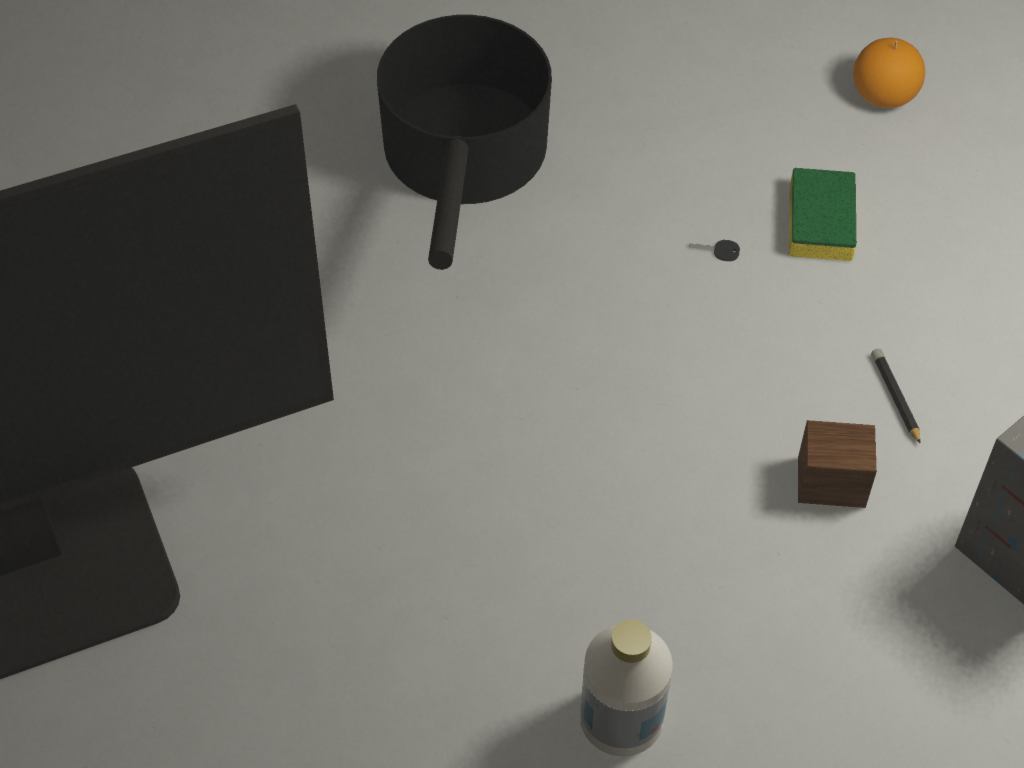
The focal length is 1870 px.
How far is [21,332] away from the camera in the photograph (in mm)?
1342

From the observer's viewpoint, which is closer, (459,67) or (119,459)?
(119,459)

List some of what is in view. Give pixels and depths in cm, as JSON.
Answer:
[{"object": "block", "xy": [836, 464], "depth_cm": 159.4}, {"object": "key", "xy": [720, 249], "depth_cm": 180.7}]

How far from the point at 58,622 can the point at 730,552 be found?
0.570 metres

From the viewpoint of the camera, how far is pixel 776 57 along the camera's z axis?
1966 millimetres

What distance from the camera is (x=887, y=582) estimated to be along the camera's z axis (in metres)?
1.595

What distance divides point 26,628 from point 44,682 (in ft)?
0.162

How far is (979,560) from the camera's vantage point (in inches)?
62.90

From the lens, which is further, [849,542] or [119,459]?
[849,542]

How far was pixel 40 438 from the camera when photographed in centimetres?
144.4

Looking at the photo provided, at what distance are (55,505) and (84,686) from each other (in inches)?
6.87

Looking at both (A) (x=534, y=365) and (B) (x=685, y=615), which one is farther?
(A) (x=534, y=365)

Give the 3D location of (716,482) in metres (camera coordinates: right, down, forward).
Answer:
(0.181, 0.087, 1.653)

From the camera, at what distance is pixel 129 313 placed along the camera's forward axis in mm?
1374

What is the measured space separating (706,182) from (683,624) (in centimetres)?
50.0

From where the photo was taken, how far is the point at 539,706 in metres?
1.524

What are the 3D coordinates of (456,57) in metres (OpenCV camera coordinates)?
(-0.056, -0.332, 1.903)

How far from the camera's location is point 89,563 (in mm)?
1587
